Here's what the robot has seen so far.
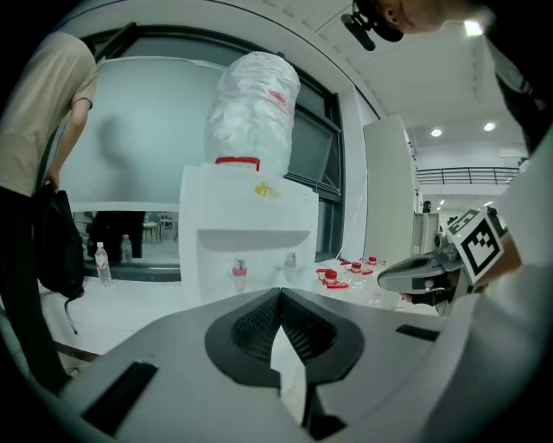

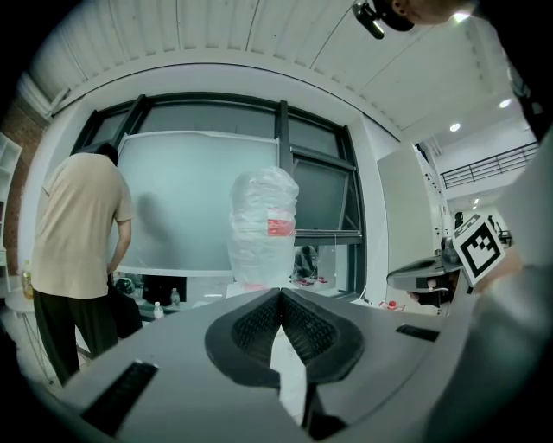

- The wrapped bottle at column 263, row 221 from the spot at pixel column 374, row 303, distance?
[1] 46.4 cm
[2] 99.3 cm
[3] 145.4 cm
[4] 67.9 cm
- 3
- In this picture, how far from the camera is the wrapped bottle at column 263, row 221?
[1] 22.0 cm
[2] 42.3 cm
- 2
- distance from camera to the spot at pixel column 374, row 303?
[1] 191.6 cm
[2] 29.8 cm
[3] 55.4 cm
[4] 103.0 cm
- 4
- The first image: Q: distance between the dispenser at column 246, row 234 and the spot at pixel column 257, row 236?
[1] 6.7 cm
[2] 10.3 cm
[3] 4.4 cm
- 3
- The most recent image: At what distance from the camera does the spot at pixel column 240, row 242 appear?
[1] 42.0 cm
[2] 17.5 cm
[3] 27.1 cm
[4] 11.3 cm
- 1
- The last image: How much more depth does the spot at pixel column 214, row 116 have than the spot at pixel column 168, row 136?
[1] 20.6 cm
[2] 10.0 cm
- 1
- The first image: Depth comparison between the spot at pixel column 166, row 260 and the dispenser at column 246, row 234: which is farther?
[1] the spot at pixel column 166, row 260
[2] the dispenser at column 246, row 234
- 1
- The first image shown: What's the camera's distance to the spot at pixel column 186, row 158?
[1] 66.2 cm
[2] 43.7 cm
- 1
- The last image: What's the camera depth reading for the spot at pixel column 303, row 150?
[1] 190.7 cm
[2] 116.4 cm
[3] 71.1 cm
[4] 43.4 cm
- 2
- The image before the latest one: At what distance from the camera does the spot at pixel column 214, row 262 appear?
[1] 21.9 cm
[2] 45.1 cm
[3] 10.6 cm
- 1
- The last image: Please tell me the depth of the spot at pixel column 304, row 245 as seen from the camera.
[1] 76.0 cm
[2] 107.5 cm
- 2
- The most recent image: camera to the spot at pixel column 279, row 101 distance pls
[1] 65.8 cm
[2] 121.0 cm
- 2
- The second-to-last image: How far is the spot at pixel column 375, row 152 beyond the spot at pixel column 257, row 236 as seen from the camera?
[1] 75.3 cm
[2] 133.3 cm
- 1
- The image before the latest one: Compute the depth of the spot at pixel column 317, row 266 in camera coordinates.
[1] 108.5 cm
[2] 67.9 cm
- 1
